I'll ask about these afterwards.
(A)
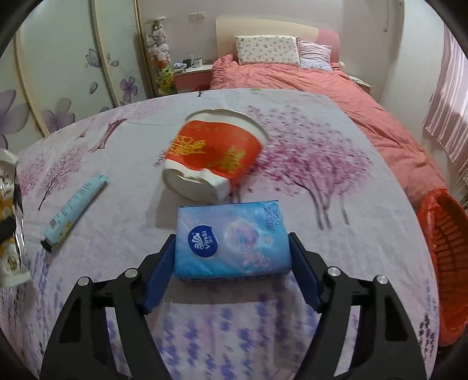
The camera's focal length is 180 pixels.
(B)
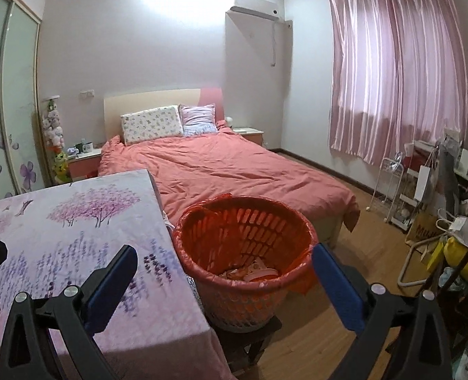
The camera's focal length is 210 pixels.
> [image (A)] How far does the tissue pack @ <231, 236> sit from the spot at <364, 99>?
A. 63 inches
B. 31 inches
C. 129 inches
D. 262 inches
A
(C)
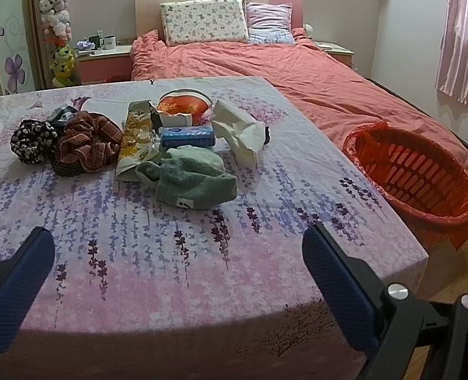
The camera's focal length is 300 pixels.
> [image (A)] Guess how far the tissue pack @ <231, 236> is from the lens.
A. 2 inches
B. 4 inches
B
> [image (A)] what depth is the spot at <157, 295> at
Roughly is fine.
3 inches.
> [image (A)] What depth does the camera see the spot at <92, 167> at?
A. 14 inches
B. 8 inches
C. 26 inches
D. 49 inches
B
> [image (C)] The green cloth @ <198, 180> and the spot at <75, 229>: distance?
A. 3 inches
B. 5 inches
B
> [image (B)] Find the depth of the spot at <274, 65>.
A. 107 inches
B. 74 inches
A
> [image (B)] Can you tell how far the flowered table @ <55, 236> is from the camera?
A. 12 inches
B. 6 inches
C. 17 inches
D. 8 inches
A
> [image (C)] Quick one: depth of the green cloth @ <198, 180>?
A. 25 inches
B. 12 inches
B
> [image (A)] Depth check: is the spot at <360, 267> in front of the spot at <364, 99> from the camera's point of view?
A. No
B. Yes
B
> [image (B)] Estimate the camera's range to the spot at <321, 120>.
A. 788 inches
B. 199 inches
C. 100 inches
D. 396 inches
C
